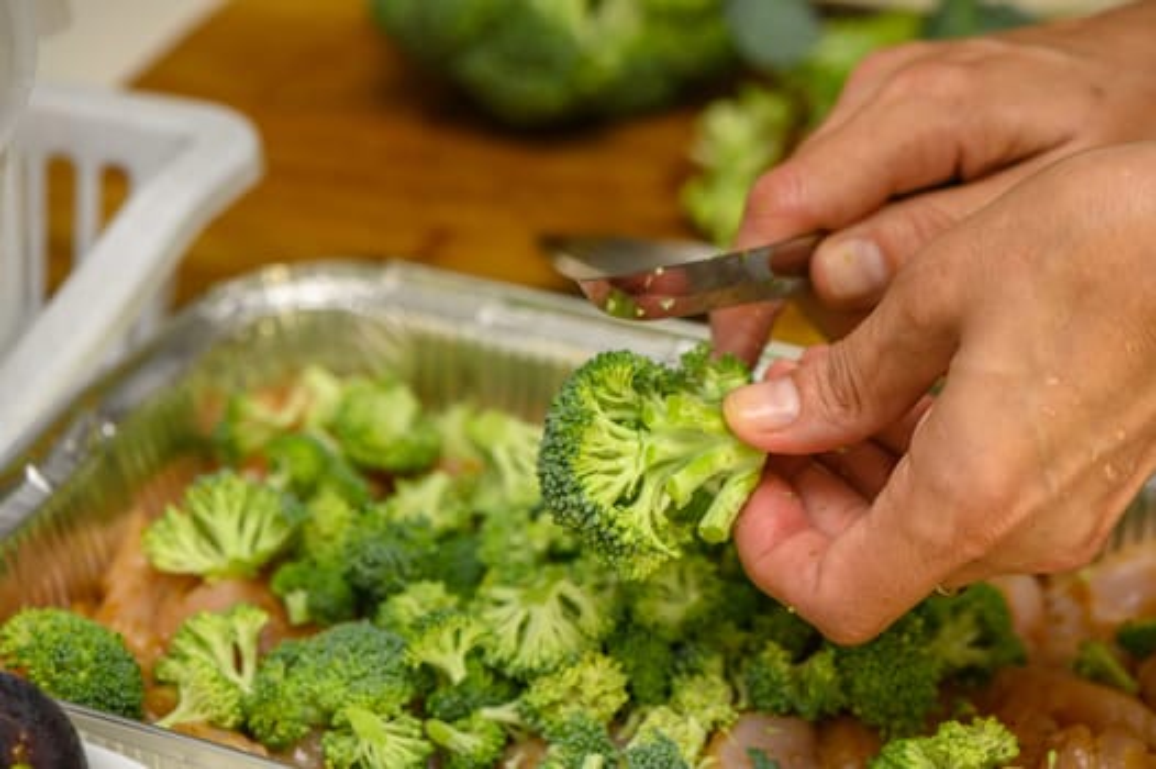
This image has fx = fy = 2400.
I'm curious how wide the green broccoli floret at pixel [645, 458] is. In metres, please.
0.054 metres
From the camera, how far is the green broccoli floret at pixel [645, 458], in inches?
22.3 inches
